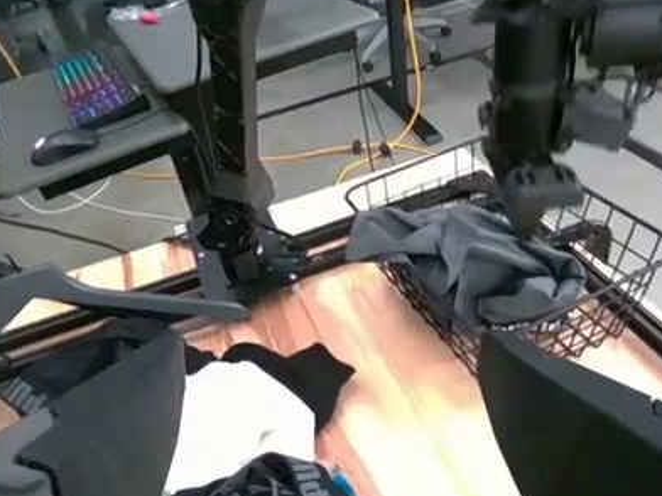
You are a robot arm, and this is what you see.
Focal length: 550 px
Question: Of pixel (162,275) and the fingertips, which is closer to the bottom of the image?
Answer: the fingertips

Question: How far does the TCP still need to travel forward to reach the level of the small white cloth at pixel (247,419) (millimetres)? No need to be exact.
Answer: 343 millimeters

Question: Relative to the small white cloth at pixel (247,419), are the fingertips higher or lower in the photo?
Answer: higher

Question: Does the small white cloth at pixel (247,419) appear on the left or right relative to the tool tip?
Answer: left

